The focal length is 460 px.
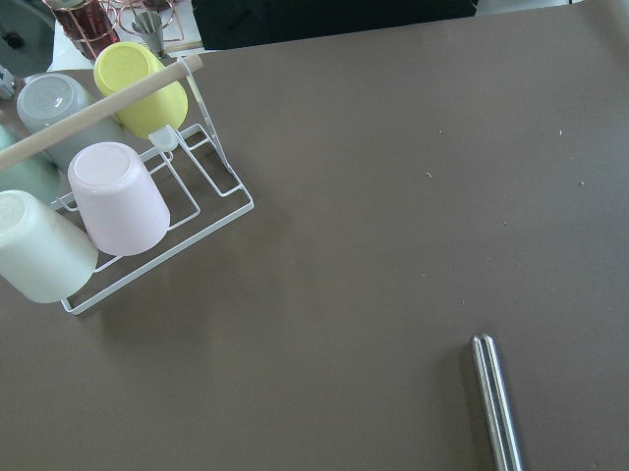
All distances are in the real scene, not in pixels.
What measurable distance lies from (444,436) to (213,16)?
614 millimetres

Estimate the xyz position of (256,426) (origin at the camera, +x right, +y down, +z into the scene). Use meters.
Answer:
(-0.057, 0.183, 0.443)

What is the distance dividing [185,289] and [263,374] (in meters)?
0.126

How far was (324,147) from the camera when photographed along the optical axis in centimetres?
56.0

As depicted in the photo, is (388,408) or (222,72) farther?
(222,72)

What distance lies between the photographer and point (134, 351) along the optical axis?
18.59 inches

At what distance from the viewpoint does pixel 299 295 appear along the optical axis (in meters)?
0.491

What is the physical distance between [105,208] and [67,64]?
48.5 cm

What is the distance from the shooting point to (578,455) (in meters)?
0.427

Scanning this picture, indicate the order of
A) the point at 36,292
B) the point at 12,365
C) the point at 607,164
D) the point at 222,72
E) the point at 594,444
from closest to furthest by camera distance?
the point at 36,292 < the point at 594,444 < the point at 12,365 < the point at 607,164 < the point at 222,72

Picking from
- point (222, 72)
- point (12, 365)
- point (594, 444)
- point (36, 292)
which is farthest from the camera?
point (222, 72)

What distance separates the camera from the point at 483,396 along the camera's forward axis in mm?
437

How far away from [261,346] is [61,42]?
619 millimetres

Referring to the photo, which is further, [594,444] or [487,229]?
[487,229]

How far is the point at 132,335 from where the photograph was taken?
0.478 metres

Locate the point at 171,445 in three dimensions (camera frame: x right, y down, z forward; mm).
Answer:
(-138, 200, 438)

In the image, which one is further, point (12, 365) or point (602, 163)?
point (602, 163)

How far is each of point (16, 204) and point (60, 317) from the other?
6.95 inches

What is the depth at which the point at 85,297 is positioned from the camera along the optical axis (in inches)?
19.47

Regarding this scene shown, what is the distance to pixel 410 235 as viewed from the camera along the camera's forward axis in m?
0.514

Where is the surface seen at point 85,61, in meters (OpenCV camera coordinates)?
(-0.366, -0.283, 0.727)

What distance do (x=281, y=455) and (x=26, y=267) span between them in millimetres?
279

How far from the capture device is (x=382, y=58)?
610 millimetres
